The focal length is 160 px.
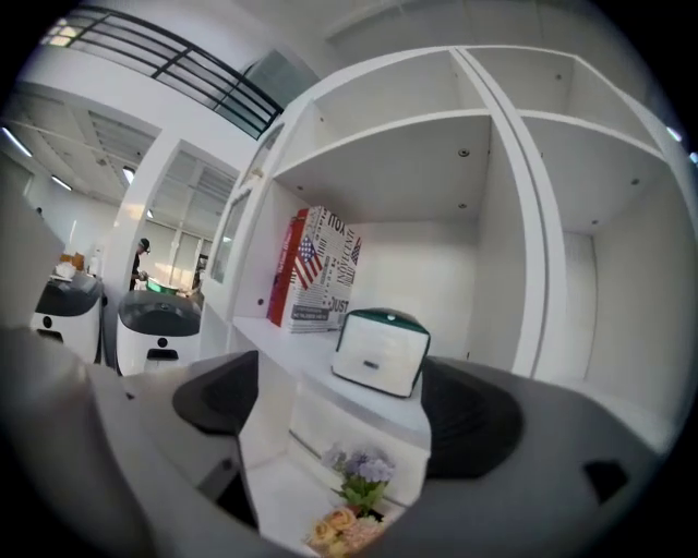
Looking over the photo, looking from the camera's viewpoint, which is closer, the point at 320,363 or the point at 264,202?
the point at 320,363

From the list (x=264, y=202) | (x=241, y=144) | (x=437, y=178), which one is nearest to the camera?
(x=437, y=178)

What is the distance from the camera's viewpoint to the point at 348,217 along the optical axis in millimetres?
439

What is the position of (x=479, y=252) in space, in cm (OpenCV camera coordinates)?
(26.1, -5.0, 25.6)

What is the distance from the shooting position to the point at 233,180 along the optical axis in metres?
1.52

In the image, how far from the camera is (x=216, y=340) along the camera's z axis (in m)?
0.48

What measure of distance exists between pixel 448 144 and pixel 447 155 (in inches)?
0.75

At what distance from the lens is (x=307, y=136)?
36.6 centimetres

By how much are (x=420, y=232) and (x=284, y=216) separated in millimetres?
321

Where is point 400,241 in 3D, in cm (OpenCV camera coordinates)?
(14.5, -9.2, 38.2)

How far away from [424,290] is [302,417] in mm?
544

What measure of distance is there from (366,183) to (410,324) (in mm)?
266

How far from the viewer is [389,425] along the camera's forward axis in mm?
103

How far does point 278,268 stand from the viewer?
0.36m

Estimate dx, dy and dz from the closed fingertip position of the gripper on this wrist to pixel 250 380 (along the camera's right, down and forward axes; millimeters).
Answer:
(-38, -2, -38)

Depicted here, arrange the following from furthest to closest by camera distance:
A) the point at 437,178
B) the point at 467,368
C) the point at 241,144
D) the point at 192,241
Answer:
1. the point at 192,241
2. the point at 241,144
3. the point at 437,178
4. the point at 467,368

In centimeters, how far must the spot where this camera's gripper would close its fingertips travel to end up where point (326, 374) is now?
8.2

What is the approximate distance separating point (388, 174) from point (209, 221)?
4.72 m

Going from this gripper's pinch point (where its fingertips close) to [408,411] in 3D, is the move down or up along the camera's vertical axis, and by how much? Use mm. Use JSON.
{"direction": "down", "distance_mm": 65}

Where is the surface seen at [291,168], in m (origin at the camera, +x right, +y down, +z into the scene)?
(-0.097, -0.218, 0.281)

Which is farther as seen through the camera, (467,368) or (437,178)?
(437,178)

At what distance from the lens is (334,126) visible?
0.43 meters

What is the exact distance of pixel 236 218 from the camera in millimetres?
392

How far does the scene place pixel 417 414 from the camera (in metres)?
0.11

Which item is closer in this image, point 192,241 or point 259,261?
point 259,261

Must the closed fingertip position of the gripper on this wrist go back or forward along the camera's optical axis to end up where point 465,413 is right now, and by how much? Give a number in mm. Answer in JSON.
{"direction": "back", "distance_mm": 64}

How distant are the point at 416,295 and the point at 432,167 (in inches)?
9.77
